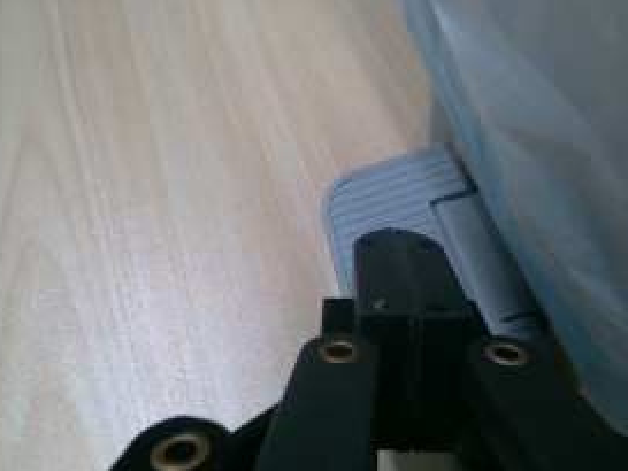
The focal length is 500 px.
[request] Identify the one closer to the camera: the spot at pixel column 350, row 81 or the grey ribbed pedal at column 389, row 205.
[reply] The grey ribbed pedal at column 389, row 205.
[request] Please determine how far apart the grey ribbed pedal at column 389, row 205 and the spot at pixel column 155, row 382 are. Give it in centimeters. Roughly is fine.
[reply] 7 cm.
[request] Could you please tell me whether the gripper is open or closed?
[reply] It appears closed.
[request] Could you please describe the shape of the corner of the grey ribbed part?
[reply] It is rounded.
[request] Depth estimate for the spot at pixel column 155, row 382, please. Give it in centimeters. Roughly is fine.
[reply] 12 cm.
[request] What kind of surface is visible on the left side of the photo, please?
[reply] A light wood-grain surface.
